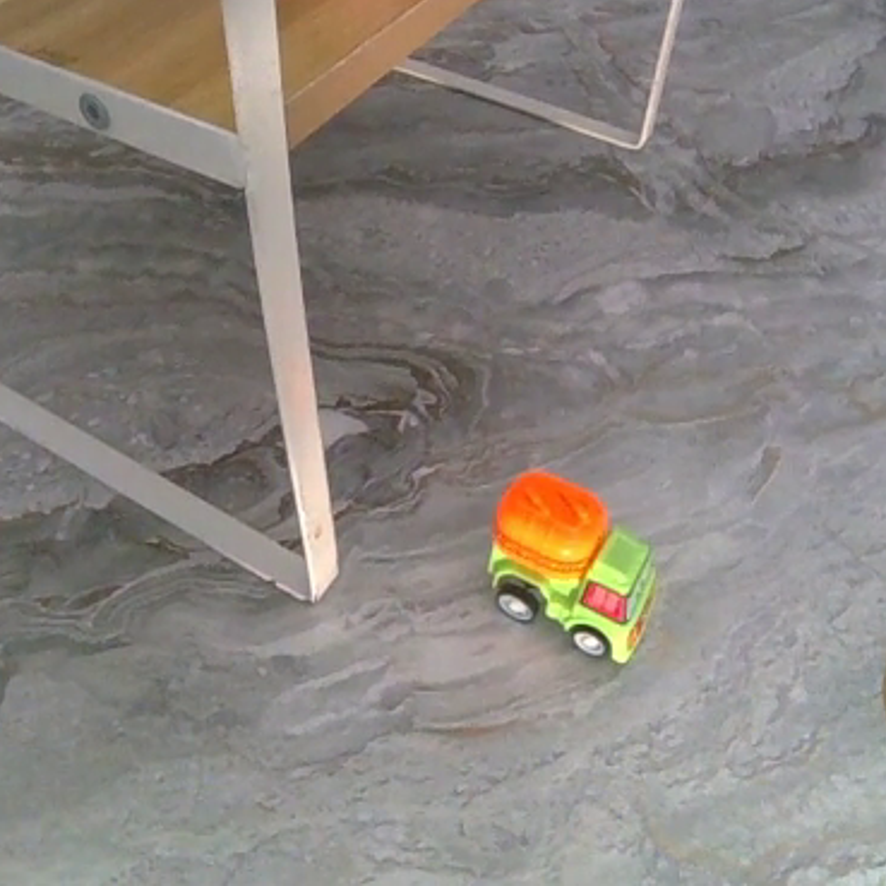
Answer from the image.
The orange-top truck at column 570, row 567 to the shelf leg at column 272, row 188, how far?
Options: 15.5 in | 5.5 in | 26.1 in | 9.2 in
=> 5.5 in
